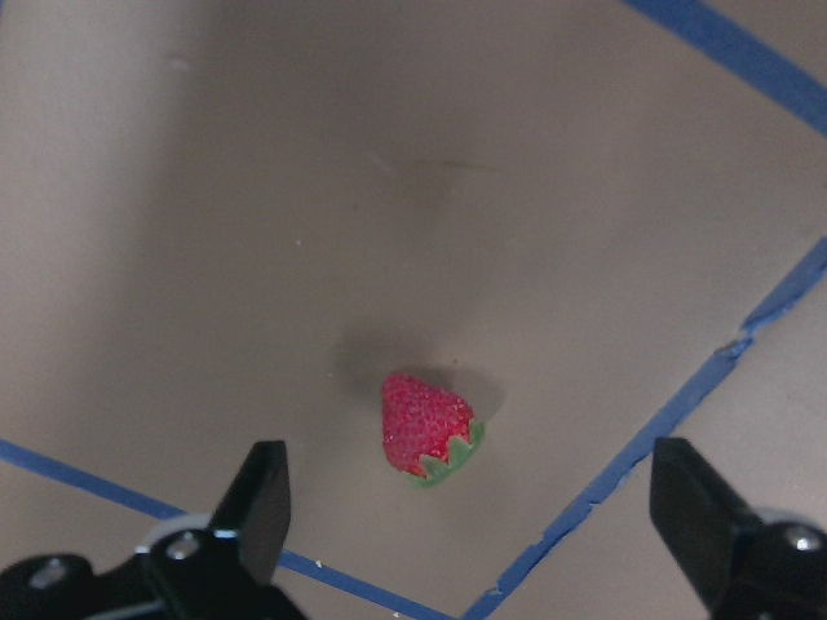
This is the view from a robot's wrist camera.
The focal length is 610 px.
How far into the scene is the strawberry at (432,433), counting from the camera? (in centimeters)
18cm
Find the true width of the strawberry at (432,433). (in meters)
0.03m
